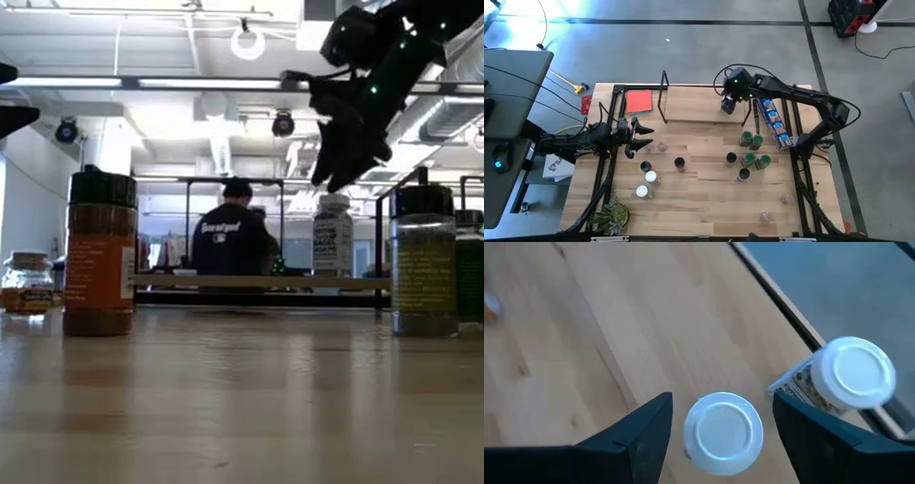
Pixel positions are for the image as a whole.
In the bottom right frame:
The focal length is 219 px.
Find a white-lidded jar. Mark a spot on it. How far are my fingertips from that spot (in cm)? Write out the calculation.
Where the fingertips would meet: at (724, 401), depth ≈ 10.9 cm
White-lidded jar: at (724, 429), depth ≈ 12.2 cm
Forward = object depth - fingertip depth = 12.2 - 10.9 = 1.3 cm
Right of the fingertips ≈ 0.2 cm
Down from the fingertips ≈ 1.8 cm
Total distance = √(forward² + right² + down²) = √(1.3² + 0.2² + 1.8²) = 2.2 cm
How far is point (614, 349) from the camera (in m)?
0.253
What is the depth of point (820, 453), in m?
0.070
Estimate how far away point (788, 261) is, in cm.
131.9
